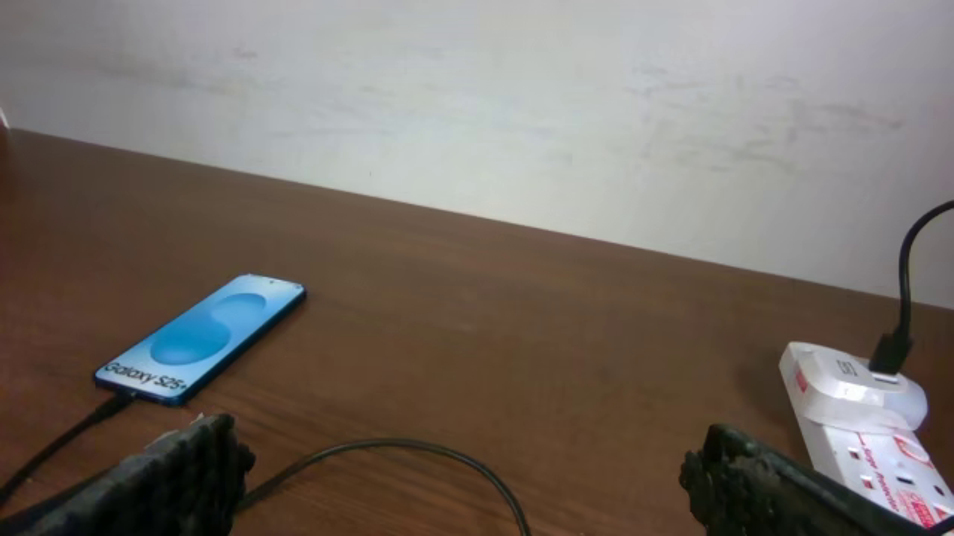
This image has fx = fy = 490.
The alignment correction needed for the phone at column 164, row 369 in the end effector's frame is 8.7 inches to the left and 5.4 inches down.
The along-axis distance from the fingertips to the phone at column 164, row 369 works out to 8.2 inches.
